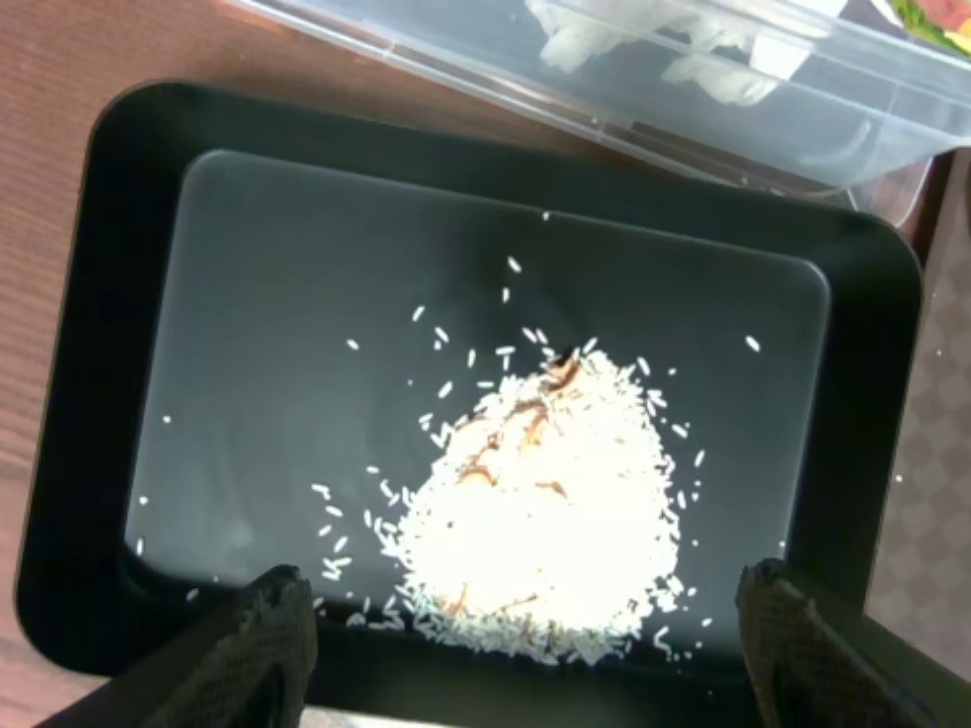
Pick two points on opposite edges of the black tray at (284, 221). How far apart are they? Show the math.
True size ≈ 27.3 cm
Edges: (55, 365), (881, 502)
Size in the image = √((881 - 55)² + (502 - 365)²) = 837 px
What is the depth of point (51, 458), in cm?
20.3
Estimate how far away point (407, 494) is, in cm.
24.5
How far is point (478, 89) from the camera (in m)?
0.242
